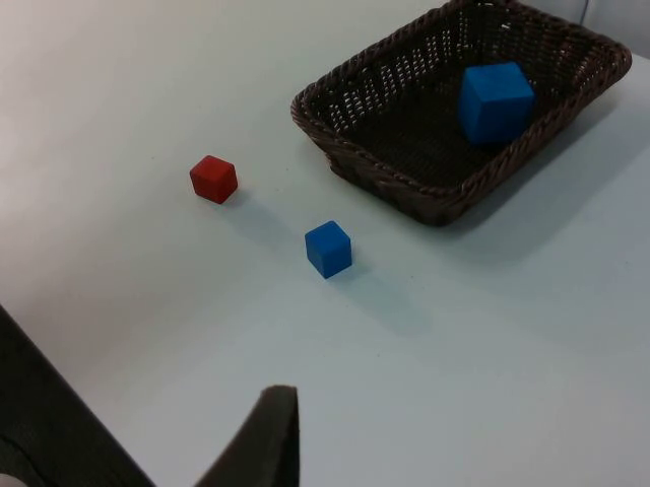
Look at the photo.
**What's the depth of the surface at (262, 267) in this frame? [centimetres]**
I'd say 51.2 cm.

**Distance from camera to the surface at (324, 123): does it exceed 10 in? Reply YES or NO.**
YES

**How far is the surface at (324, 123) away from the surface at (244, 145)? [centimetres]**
Roughly 9.2 cm in a straight line.

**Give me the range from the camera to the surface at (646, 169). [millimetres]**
It's about 574 mm away.

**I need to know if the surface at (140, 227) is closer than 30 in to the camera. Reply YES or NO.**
YES

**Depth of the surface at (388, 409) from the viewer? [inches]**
Roughly 16.7 in from the viewpoint.

